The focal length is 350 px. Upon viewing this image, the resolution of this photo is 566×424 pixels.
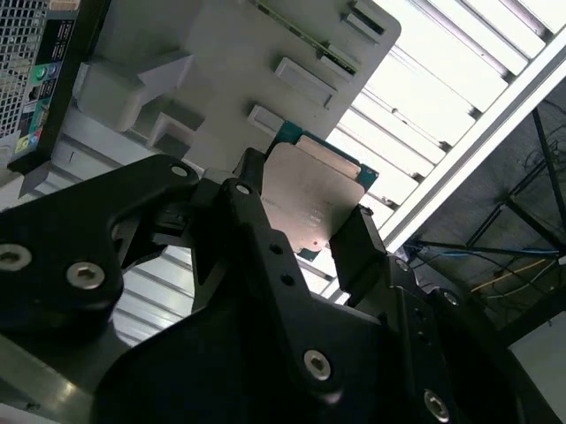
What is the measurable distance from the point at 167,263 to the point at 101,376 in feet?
1.25

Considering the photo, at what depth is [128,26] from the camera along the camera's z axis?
292 millimetres

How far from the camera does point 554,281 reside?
1423 millimetres

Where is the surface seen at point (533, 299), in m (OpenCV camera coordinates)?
(1.073, 0.383, 1.474)

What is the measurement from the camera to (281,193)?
0.14m

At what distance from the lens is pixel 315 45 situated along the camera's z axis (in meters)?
0.29

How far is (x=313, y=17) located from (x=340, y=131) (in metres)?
0.10

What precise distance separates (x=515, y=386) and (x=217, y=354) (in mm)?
72

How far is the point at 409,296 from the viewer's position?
96 mm

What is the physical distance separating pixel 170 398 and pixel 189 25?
1.004 feet

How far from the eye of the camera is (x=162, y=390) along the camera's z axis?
54mm

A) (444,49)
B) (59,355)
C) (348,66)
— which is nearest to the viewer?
(59,355)

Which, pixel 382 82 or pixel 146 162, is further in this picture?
pixel 382 82

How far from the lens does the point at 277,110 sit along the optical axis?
32.2 centimetres

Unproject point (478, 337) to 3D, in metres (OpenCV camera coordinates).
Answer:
(0.054, 0.035, 0.095)

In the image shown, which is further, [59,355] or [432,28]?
[432,28]

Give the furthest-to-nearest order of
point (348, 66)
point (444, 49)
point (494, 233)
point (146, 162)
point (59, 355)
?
point (494, 233)
point (444, 49)
point (348, 66)
point (146, 162)
point (59, 355)

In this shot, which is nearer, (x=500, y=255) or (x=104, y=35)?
(x=104, y=35)

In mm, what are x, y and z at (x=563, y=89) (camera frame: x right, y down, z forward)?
(884, -378, 1085)

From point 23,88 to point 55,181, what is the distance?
0.13 m

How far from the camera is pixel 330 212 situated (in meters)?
0.15

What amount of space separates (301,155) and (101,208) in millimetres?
77

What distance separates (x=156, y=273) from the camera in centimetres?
42.7
